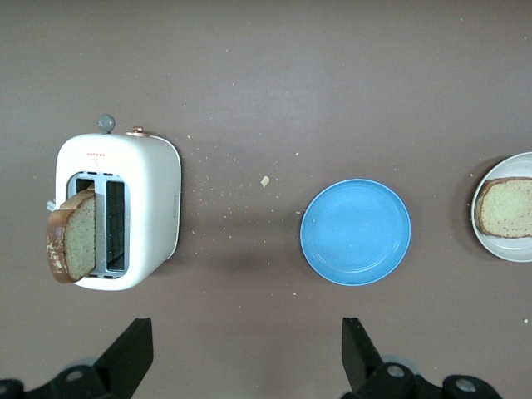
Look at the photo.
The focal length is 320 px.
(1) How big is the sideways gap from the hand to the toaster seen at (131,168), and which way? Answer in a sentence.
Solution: I need to move sideways to line up with the toaster, and the move is 173 mm left.
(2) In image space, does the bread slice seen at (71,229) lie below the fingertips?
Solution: No.
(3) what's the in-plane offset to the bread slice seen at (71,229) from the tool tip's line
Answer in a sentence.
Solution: Getting the TCP in line with the bread slice seen at (71,229) takes 229 mm left and 11 mm up.
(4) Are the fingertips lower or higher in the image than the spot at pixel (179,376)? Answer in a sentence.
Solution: The fingertips are higher in the image.
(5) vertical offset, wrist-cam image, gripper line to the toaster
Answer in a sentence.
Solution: Seen from the wrist camera, the toaster sits off the gripper axis vertically, at 85 mm up.
